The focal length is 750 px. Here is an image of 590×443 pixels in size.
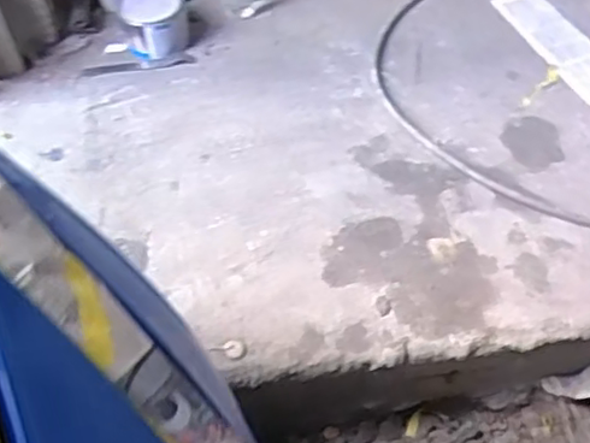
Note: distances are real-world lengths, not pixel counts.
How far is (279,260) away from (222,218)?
142 mm

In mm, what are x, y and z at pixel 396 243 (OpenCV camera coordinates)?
(179, 39, 1297)

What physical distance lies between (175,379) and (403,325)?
787mm

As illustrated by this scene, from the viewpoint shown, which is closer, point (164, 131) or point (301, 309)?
point (301, 309)

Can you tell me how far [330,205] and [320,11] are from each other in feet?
2.06

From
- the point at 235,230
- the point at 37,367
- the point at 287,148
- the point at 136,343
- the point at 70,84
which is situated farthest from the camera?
the point at 70,84

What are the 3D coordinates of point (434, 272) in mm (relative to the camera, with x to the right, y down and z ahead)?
(235, 87, 1245)

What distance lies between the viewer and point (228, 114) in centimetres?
155.2

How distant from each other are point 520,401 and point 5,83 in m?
1.21

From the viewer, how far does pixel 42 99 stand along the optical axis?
159.1 cm

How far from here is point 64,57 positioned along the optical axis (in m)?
1.69

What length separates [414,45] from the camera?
67.51 inches

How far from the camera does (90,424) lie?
0.38 meters

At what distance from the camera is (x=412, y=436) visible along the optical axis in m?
1.25

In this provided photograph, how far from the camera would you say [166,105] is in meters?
1.57

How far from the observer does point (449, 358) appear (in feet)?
3.80

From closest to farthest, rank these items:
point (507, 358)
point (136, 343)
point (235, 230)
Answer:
1. point (136, 343)
2. point (507, 358)
3. point (235, 230)

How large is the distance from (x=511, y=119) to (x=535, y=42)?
0.31 meters

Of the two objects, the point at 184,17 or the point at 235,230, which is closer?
the point at 235,230

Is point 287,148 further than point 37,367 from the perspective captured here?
Yes

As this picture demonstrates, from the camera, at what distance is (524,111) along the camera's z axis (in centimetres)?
153.3

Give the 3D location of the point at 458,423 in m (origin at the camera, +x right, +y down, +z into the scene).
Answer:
(0.282, 0.348, 1.261)

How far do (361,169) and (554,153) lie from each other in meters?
0.41
